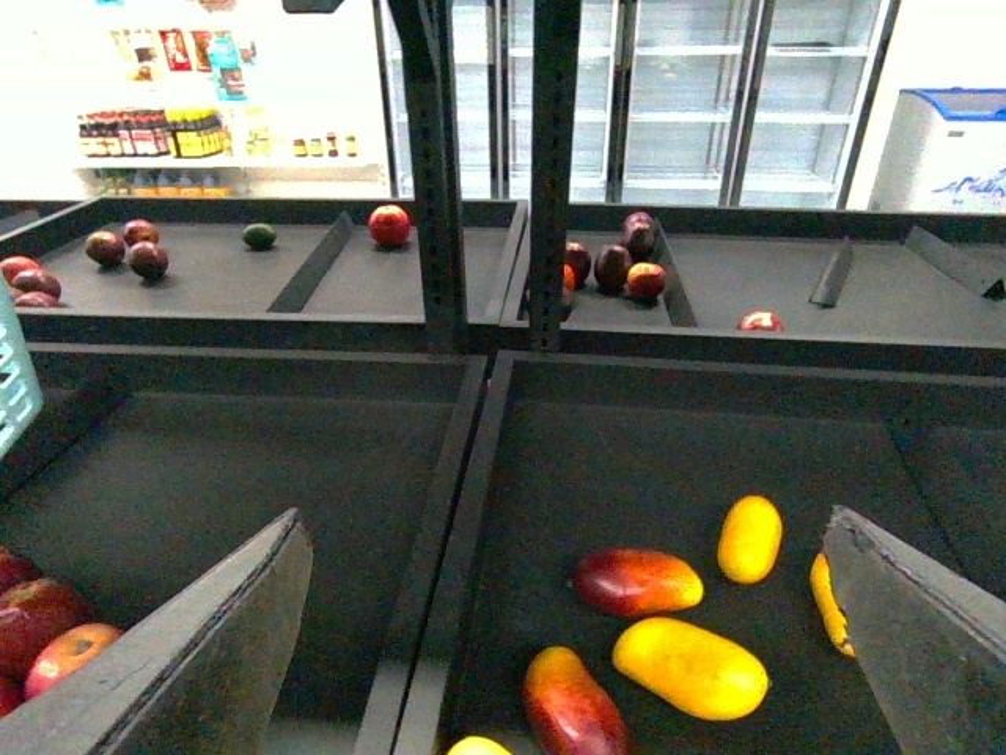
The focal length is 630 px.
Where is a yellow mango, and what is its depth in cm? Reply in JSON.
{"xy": [714, 680], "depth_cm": 49.1}
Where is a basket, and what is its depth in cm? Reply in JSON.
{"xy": [19, 384], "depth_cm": 55.2}
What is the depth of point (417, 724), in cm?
44.0
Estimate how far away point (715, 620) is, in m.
0.577
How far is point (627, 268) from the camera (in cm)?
122.0
